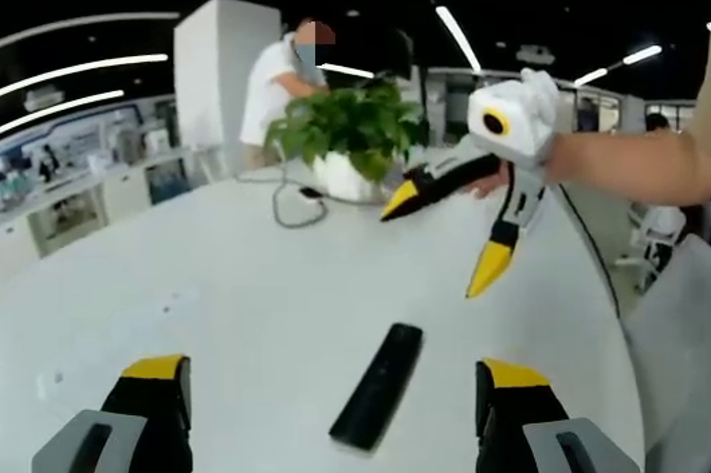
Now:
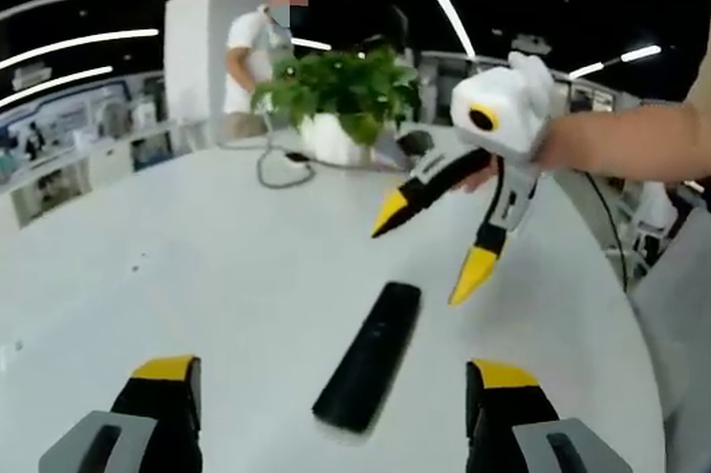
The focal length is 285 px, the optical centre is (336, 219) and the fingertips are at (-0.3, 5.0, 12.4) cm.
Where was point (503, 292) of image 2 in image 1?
[510, 307]
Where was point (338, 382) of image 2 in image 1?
[352, 409]
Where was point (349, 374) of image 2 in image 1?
[361, 402]
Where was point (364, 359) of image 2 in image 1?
[373, 390]
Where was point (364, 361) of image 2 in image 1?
[373, 391]
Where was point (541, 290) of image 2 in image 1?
[542, 307]
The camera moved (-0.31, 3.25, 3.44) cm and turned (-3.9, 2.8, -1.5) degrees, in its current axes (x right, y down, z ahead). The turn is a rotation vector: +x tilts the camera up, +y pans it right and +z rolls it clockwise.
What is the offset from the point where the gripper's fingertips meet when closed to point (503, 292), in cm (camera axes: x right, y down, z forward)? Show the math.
In image 1: (510, 307)
Lens distortion: too large to triangulate
Depth by eye ≈ 25.3 cm
Right of the camera ≈ 17.4 cm
Down from the camera ≈ 7.7 cm
Offset = (right, down, depth) - fingertips = (17.4, 7.7, 25.3) - (-0.3, 5.0, 12.4) = (17.7, 2.7, 12.9) cm
Would the fingertips close on that exact spot? no
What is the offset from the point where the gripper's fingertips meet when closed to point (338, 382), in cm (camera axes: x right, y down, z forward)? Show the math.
In image 1: (352, 409)
Lens distortion: too large to triangulate
Depth by eye ≈ 17.0 cm
Right of the camera ≈ 0.1 cm
Down from the camera ≈ 11.0 cm
Offset = (right, down, depth) - fingertips = (0.1, 11.0, 17.0) - (-0.3, 5.0, 12.4) = (0.4, 6.0, 4.6) cm
Would the fingertips close on that exact spot? no
